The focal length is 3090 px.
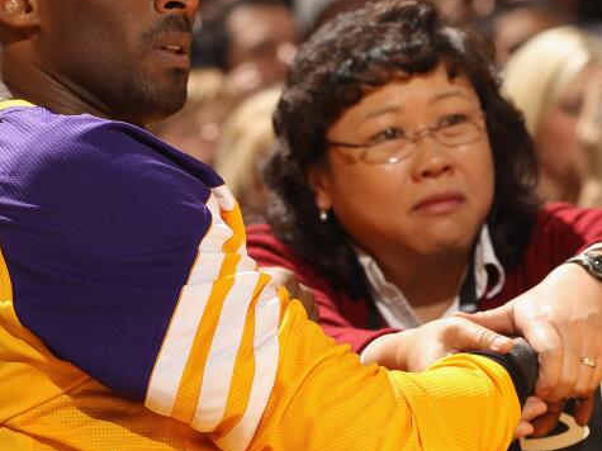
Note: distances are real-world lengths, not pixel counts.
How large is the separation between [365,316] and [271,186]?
1.75 ft

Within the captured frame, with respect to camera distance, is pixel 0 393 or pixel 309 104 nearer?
pixel 0 393

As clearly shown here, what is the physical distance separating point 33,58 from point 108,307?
2.25ft

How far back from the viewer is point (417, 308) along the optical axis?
6.19 meters

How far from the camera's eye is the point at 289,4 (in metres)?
13.8

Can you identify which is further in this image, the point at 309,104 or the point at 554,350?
the point at 309,104

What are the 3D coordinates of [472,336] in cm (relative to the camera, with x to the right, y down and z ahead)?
(26, 17, 462)

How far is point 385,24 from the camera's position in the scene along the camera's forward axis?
243 inches

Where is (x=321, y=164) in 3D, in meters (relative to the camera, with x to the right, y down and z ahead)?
(0.04, -0.12, 6.24)

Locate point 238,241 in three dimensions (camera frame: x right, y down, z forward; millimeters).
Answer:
(-85, 22, 4211)

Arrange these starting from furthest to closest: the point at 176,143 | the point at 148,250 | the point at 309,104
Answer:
the point at 176,143 > the point at 309,104 > the point at 148,250

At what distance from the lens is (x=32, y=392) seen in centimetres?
407

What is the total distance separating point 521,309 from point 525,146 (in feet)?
5.38

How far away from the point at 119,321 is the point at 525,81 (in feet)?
18.9

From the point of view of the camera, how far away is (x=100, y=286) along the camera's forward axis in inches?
155

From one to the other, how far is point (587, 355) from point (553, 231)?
4.27 ft

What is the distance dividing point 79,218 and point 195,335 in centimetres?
21

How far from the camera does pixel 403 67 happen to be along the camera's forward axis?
602 centimetres

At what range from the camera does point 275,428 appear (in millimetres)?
4001

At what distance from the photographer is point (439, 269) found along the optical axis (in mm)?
6100

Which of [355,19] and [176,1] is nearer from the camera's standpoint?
[176,1]

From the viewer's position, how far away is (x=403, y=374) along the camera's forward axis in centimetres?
426

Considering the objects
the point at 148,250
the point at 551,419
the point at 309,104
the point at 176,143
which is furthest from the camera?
the point at 176,143
